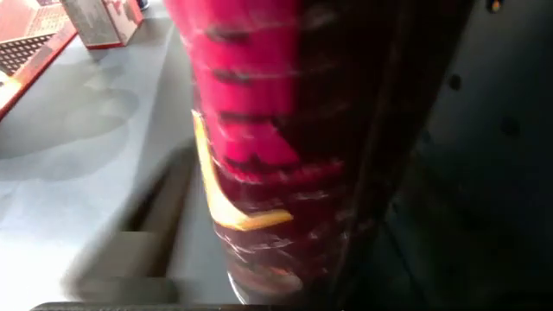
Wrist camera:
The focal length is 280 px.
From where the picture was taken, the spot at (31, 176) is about 21.0 centimeters away.
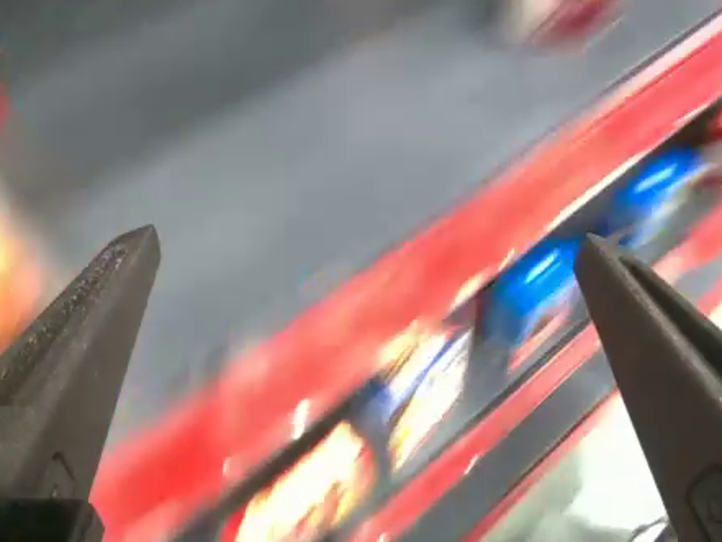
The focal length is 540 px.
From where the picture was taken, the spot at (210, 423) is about 20.7 centimeters away.
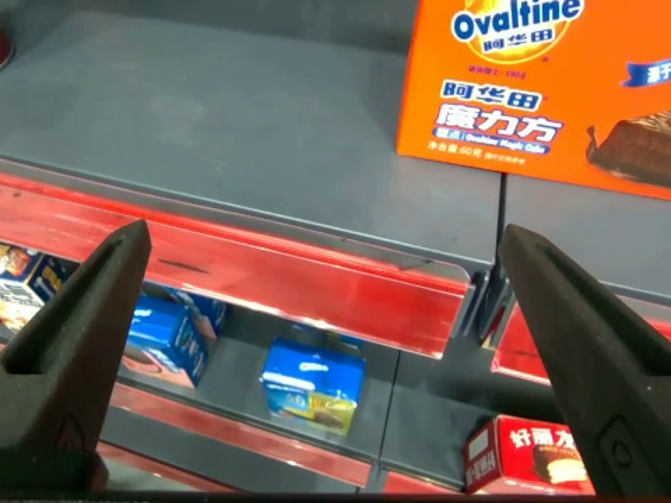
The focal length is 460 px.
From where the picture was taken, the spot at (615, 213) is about 21.3 centimeters away.
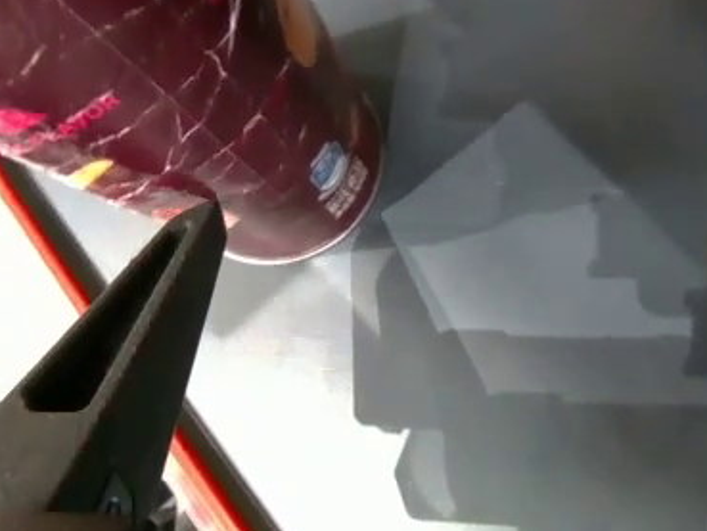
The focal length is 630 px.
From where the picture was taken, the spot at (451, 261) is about 20.1 centimeters away.
